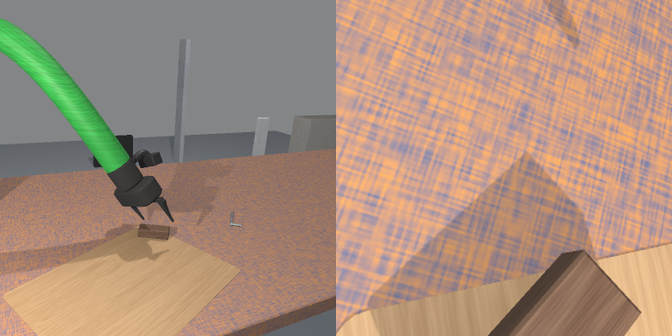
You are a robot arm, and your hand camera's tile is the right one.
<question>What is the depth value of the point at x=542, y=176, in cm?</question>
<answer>About 14.4 cm.</answer>
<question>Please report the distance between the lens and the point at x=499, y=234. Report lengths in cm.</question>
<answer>About 13.6 cm.</answer>
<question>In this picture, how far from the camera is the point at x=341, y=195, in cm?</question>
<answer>About 12.7 cm.</answer>
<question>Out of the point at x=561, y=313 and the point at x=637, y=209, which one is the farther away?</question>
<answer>The point at x=637, y=209.</answer>
